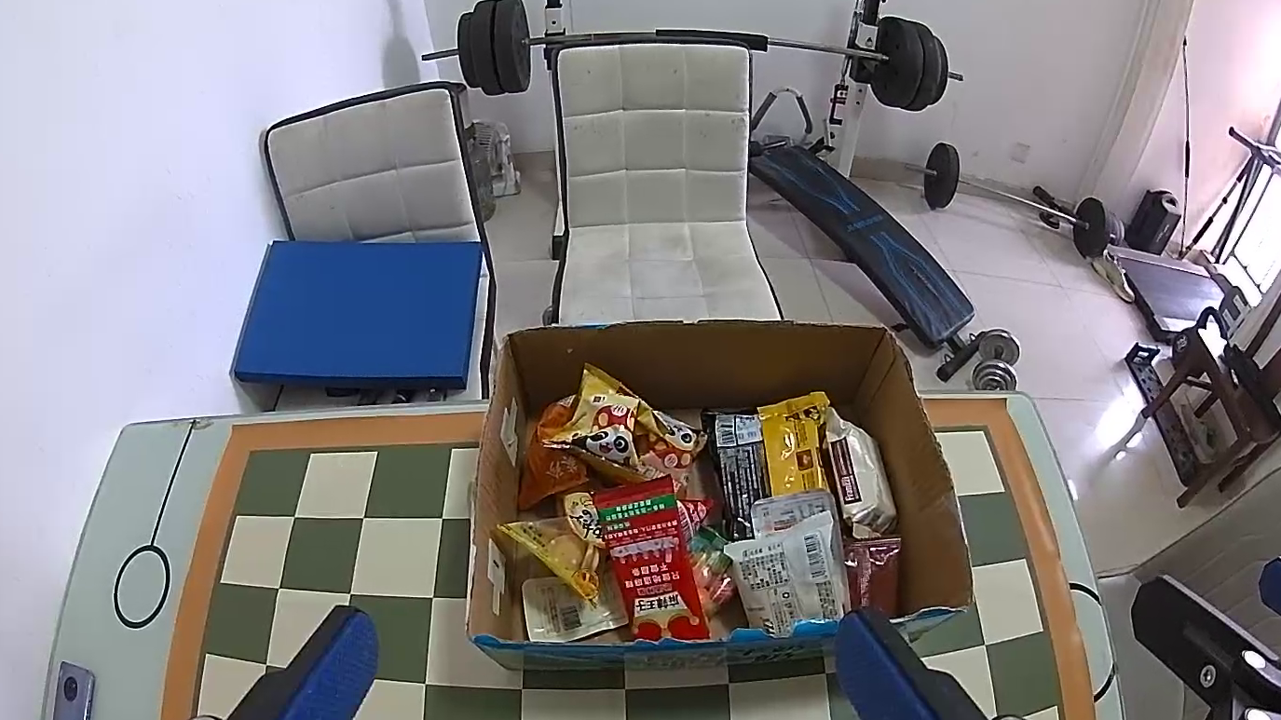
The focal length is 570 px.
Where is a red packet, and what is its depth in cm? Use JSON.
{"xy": [637, 515], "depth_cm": 38.0}
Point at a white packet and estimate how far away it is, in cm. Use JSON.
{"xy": [787, 574], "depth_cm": 37.0}
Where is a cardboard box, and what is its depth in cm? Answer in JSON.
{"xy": [730, 363], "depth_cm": 46.3}
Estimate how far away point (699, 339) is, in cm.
44.3
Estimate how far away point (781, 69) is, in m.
1.602
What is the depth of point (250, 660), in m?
0.403
